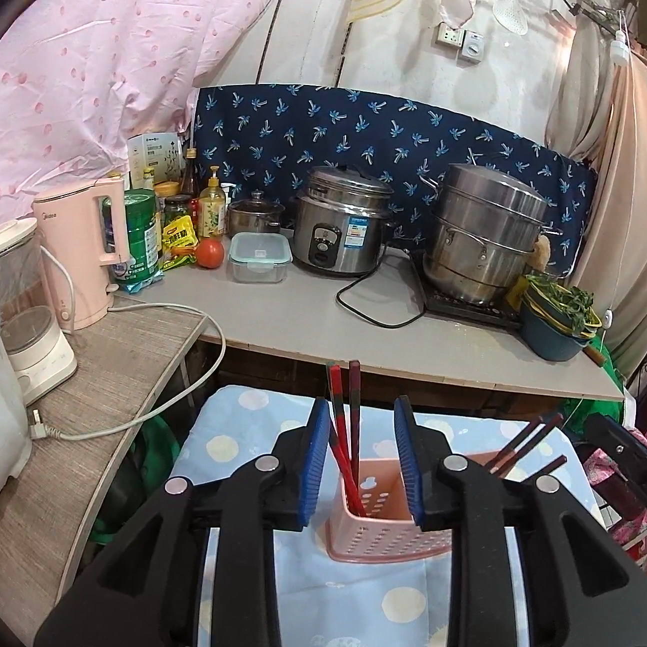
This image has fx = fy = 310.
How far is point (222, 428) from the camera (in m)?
0.40
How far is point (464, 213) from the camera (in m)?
0.64
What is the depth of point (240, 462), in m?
0.36
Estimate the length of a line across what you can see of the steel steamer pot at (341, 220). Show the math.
Actual size ≈ 22.7 cm
Opposite edges: (297, 214), (385, 229)
Size in the image = √((385 - 297)² + (229 - 214)²) = 89 px
